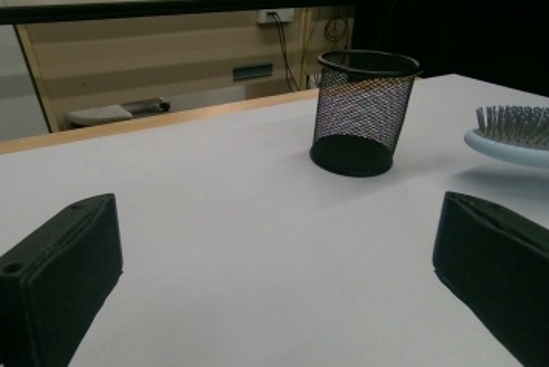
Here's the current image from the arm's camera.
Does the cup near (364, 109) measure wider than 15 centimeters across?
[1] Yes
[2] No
2
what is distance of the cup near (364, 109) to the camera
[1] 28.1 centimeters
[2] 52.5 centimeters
1
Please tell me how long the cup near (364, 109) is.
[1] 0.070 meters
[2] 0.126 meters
2
